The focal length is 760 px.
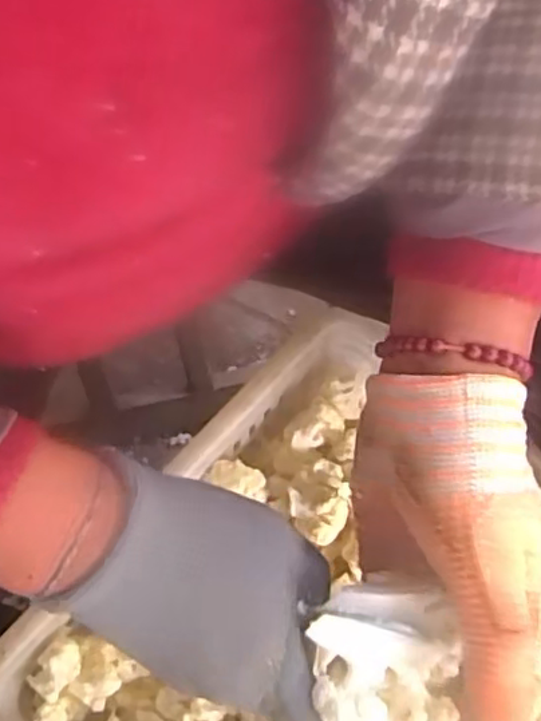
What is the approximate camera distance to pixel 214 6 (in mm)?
161

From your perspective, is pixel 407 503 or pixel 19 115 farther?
pixel 407 503

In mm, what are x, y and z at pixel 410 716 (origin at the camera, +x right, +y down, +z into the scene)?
(55, 140, 296)

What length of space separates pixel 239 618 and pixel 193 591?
0.020 meters

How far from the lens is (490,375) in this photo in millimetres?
300

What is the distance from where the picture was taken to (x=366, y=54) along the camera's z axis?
0.540 ft

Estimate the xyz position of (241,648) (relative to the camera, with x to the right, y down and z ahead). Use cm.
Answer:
(-1.1, 11.0, 28.7)

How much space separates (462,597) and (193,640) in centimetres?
10.2

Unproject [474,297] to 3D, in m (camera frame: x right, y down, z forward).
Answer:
(0.080, -0.024, 0.302)

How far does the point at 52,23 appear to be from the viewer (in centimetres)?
14.9

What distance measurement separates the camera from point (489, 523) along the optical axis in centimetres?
28.0

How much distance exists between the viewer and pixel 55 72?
0.514 ft

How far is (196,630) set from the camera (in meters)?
0.282

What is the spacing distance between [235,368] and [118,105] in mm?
686

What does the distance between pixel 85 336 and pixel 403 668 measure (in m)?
0.193

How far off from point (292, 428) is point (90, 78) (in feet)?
1.364

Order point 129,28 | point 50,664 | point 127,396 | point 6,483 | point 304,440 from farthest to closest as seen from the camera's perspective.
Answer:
point 127,396, point 304,440, point 50,664, point 6,483, point 129,28

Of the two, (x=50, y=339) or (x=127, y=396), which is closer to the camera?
(x=50, y=339)

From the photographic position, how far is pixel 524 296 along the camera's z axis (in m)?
0.298

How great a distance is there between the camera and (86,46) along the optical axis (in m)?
0.156

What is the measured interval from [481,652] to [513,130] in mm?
194

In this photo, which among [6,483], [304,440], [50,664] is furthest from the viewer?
[304,440]
